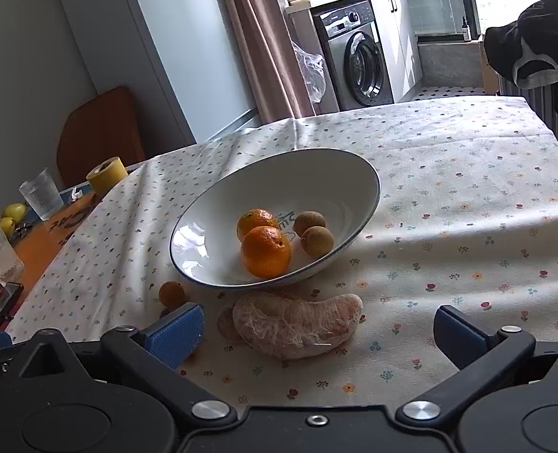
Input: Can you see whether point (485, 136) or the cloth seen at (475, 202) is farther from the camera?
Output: point (485, 136)
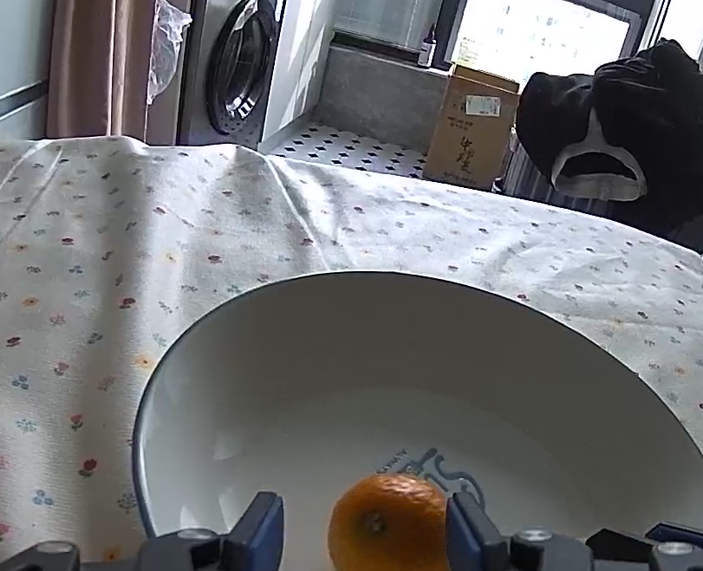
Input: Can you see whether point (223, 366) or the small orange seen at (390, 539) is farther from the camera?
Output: point (223, 366)
